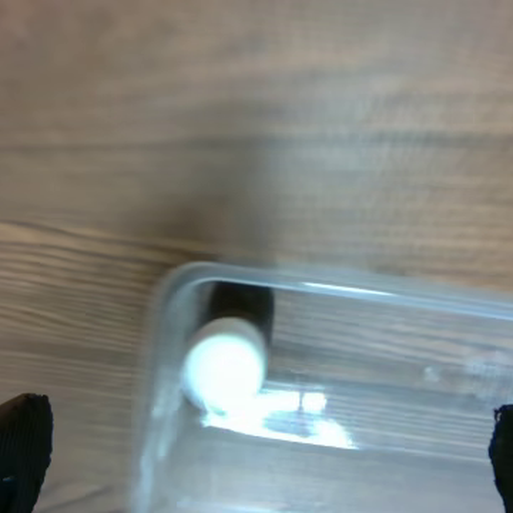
| distance, fingertips to the white cap | 0.07 m |
| TCP to the container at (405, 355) along tool axis | 0.16 m |
| the container side relative to gripper (left/right) | Right |
